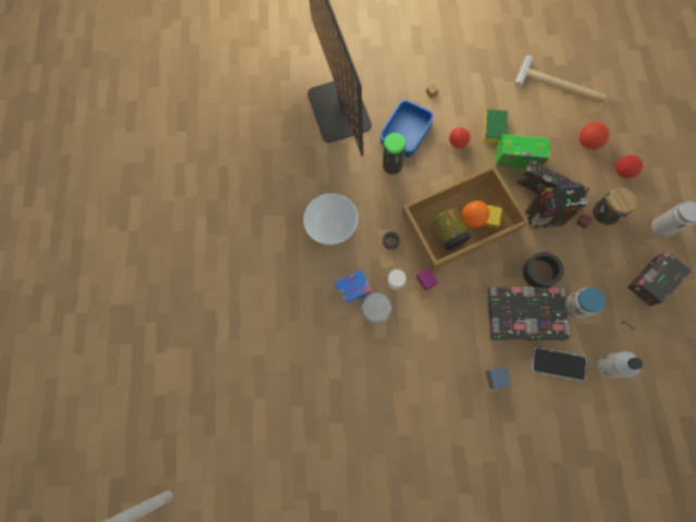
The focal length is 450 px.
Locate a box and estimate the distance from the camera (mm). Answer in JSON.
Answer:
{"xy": [352, 286], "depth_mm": 1323}

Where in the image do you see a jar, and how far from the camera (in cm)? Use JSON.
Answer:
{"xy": [614, 206], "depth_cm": 127.2}

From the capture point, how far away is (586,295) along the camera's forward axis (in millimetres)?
1212

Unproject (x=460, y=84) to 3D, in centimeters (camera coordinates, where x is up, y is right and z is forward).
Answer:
(59.3, 37.8, 152.2)

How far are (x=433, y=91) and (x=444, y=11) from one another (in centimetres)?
35.7

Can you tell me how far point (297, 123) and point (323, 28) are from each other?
1.075ft

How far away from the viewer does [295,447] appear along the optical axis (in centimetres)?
123.3

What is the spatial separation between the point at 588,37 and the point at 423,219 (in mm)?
880

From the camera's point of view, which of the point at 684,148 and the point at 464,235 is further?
the point at 684,148

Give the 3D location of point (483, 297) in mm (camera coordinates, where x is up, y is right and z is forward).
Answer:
(-106, 394, 1321)

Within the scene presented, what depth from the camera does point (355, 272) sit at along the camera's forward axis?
1.360 m

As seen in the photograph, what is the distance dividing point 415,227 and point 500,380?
0.475 meters

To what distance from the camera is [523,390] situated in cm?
124.5

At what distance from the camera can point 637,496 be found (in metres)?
1.161

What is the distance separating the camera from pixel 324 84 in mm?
1536

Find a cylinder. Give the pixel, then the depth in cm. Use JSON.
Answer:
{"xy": [396, 280], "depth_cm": 129.7}

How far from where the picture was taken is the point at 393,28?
1.597 metres

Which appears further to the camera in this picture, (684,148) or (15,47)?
(15,47)

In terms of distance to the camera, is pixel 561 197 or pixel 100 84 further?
pixel 100 84

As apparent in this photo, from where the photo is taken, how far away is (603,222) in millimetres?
1349
